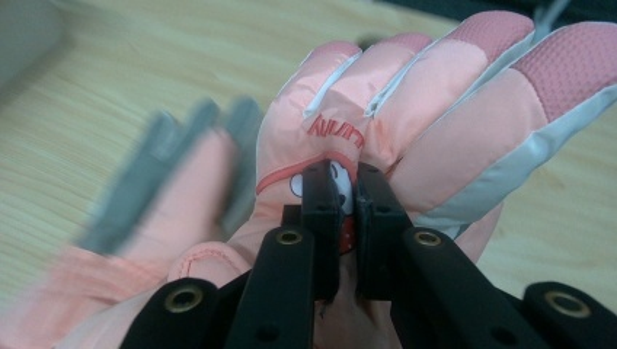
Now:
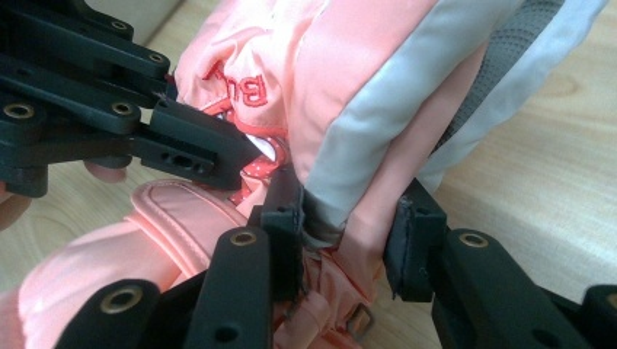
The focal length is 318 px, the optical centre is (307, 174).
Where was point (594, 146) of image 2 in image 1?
hidden
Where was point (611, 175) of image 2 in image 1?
hidden
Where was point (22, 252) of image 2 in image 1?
out of view
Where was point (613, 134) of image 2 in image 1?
hidden
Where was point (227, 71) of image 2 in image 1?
moved
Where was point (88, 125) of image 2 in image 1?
moved
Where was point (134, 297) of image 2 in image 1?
on the gripper
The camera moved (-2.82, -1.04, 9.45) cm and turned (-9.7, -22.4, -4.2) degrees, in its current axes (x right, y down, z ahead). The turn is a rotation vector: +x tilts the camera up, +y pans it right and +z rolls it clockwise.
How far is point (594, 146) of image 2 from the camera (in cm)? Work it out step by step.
Match in image 1: hidden, so can't triangulate
Depth ≈ 13.6 cm
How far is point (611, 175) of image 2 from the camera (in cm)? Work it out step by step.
Match in image 1: hidden, so can't triangulate
Depth ≈ 13.0 cm
